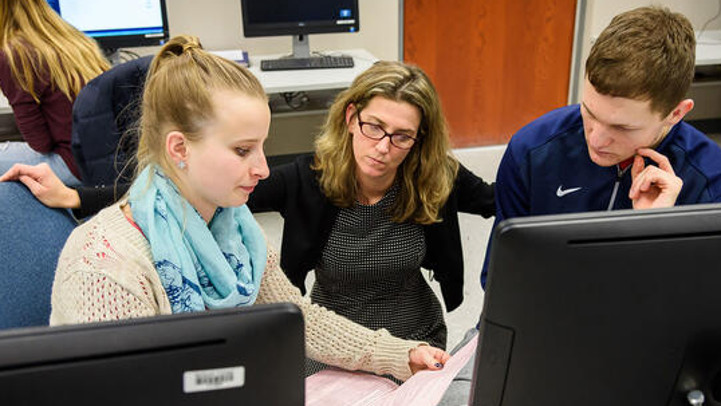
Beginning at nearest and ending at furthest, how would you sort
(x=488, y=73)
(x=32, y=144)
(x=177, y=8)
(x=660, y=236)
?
1. (x=660, y=236)
2. (x=32, y=144)
3. (x=177, y=8)
4. (x=488, y=73)

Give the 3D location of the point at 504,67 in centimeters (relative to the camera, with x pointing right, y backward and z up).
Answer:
(93, -391, 87)

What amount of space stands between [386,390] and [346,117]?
668mm

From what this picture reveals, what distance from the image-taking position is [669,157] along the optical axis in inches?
49.2

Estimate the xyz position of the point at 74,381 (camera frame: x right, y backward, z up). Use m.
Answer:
(-0.22, -0.48, -0.14)

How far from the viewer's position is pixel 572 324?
598 millimetres

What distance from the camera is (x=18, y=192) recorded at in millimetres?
1055

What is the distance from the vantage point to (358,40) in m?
3.56

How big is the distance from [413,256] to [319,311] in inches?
13.7

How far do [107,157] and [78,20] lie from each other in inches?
57.3

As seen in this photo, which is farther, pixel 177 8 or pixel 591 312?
pixel 177 8

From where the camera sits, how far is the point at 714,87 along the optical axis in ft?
13.6

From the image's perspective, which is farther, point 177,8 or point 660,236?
point 177,8

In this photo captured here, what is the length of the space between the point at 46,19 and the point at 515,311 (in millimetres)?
2215

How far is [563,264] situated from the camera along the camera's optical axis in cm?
57

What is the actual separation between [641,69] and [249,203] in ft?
2.84

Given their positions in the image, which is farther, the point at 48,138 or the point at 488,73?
the point at 488,73

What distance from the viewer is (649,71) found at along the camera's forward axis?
106 centimetres

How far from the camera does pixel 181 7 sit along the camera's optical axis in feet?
10.8

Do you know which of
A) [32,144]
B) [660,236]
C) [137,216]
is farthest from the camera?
[32,144]

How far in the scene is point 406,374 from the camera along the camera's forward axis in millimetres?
1106

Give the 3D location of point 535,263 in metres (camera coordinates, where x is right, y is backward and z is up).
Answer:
(0.16, -0.57, -0.06)

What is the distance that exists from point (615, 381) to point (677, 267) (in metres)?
0.14
